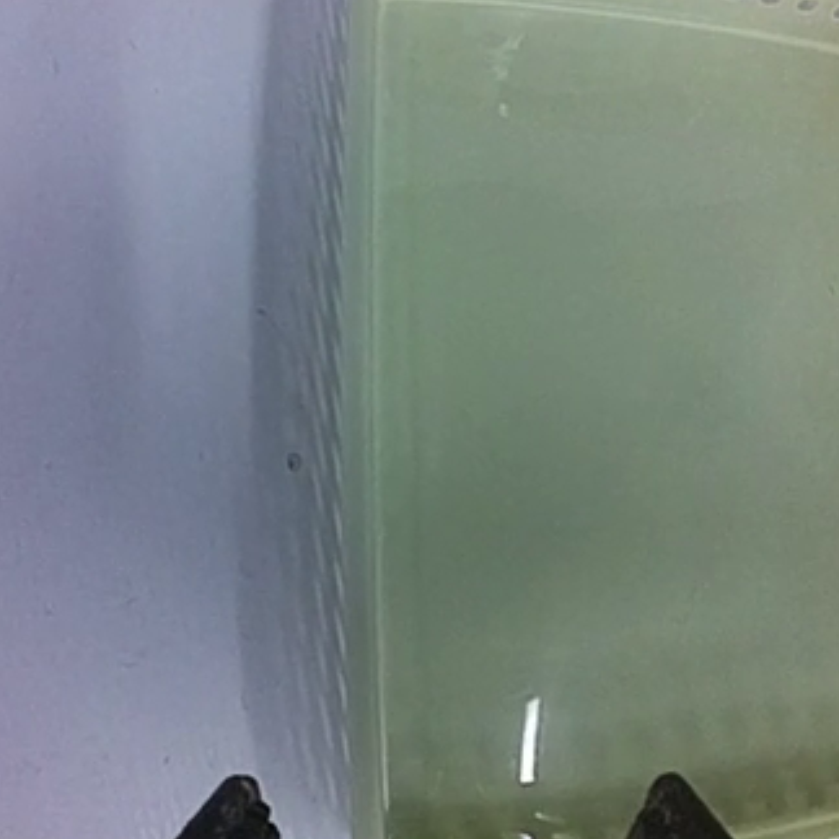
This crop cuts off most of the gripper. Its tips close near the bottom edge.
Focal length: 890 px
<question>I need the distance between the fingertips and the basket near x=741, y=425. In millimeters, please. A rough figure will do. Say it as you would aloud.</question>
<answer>One hundred eighty-nine millimetres</answer>
